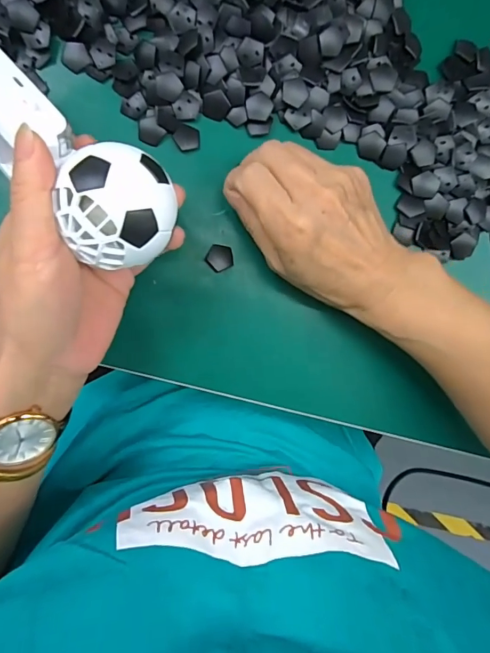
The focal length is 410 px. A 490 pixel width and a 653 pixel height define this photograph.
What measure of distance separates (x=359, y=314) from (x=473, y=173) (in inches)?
5.64

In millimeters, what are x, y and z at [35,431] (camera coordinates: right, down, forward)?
(-107, 53, 208)

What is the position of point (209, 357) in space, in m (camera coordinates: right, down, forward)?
(-0.027, 0.021, 0.298)

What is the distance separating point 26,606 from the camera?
0.165m

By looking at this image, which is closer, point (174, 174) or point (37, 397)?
point (37, 397)

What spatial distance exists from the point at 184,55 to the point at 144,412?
0.262 metres

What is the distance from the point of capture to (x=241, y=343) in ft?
0.985

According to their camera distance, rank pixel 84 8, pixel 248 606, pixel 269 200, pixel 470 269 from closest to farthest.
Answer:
pixel 248 606
pixel 269 200
pixel 84 8
pixel 470 269

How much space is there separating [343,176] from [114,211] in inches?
5.27

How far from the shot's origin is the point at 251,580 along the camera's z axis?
209 mm

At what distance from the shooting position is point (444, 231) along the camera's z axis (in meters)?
0.302

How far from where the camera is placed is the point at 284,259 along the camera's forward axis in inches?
9.55

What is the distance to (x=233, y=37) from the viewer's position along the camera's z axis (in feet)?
0.853

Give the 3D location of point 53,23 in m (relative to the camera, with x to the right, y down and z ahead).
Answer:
(-0.127, -0.201, 0.249)

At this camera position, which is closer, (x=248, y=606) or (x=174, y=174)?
(x=248, y=606)

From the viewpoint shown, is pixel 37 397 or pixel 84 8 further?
pixel 84 8

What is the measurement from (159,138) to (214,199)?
0.185 feet

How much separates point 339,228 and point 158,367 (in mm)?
152

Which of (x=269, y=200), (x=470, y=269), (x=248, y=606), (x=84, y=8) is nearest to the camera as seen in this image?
(x=248, y=606)

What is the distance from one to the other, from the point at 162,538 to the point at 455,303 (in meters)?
0.202

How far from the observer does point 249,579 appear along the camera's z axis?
209mm

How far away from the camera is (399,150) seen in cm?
28.9

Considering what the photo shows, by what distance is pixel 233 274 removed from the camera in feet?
0.957
